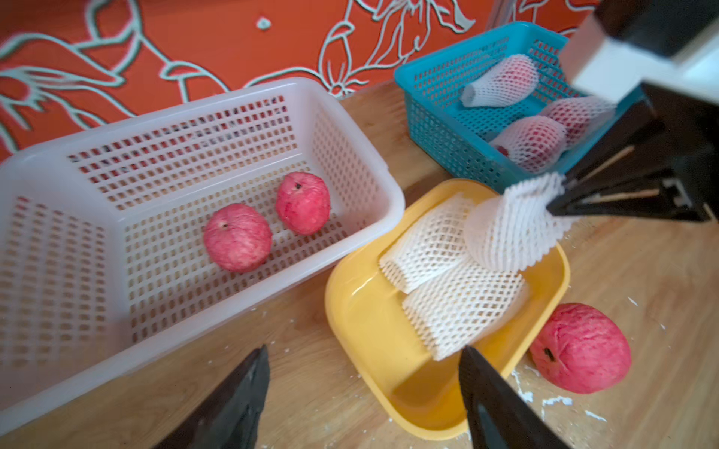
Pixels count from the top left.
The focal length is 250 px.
(1) Does the yellow tray at <373, 342> lie closer than 0.11 m to the tips of the claw? Return JSON.
Solution: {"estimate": false}
